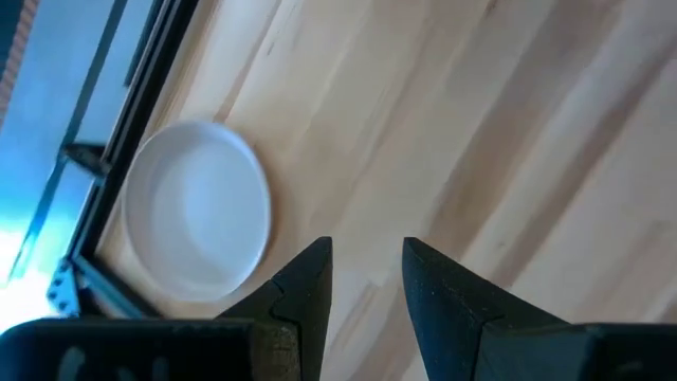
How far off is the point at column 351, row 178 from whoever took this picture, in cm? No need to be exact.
31

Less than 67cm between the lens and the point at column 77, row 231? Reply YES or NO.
YES

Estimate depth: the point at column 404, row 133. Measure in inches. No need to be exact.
12

